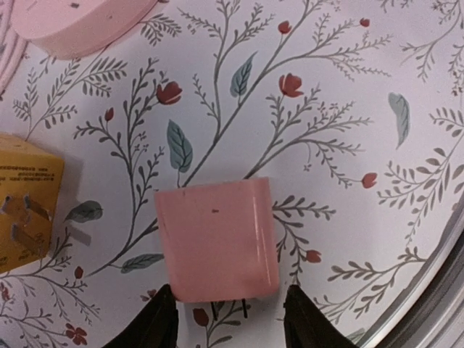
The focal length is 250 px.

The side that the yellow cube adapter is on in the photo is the left.
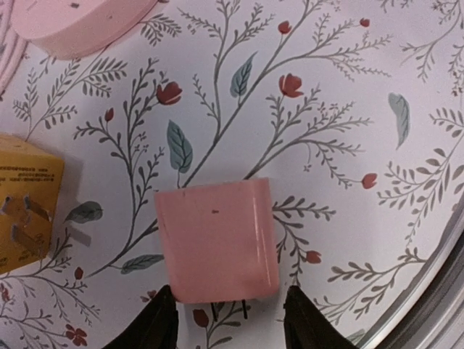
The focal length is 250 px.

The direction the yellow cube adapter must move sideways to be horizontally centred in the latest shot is right.
